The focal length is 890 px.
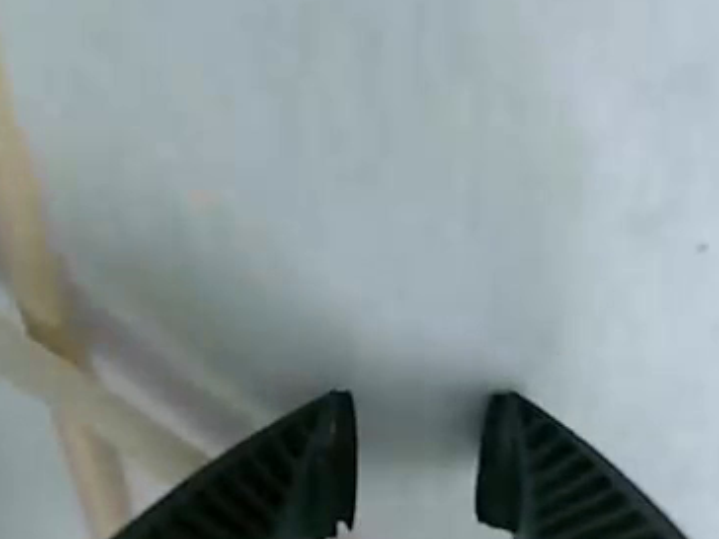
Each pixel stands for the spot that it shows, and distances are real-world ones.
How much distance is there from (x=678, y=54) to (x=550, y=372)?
0.165ft

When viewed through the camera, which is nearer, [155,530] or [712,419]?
[155,530]

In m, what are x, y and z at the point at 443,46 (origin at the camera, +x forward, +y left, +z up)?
(0.119, -0.011, 0.029)

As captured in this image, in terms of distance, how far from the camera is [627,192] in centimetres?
12.5

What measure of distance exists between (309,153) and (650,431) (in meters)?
0.07

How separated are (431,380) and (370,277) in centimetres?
2.0

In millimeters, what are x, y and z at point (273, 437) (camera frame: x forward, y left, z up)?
(121, 12, -23)

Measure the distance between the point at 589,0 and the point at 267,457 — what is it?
72 mm

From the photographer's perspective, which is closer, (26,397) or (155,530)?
(155,530)

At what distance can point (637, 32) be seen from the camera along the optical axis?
0.12m

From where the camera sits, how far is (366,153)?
0.13 metres

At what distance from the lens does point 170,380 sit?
14.6cm

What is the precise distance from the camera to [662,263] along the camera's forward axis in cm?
12.9

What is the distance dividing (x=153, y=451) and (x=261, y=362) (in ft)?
0.08

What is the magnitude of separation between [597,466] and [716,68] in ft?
0.18

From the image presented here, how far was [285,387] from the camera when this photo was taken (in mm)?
145

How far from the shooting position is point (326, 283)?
13.6 centimetres

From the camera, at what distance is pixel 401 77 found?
12.1 centimetres

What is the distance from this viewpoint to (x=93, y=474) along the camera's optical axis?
15.5cm

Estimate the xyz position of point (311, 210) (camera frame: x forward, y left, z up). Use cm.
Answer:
(13.1, 0.7, 0.9)
